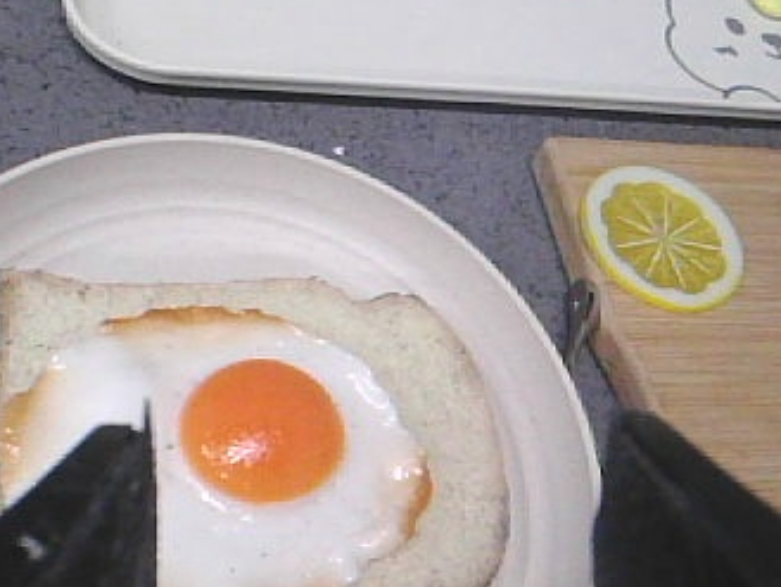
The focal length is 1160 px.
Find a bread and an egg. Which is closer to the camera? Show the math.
Bread: pixel (414, 355), depth ≈ 33.1 cm
Egg: pixel (293, 481), depth ≈ 29.0 cm
Compare the depths: 29.0 < 33.1
Closer: egg
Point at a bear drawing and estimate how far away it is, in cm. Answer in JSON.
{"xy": [746, 53], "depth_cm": 49.4}
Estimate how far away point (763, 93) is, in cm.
48.0
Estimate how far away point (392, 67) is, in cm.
42.3
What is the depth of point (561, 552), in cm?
31.8
